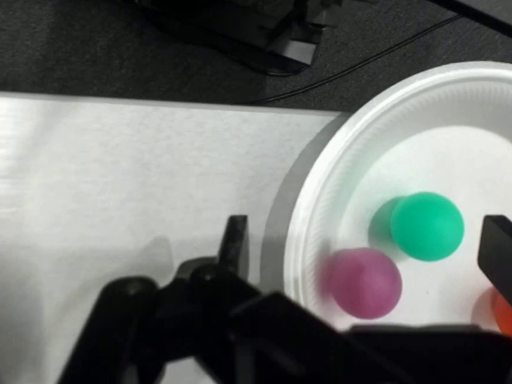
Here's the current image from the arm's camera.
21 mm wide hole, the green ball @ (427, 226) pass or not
no

